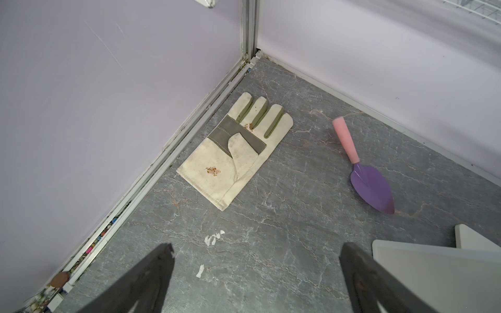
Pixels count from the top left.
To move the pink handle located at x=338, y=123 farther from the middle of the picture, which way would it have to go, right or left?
right
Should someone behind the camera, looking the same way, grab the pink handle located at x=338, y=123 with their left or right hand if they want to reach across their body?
left
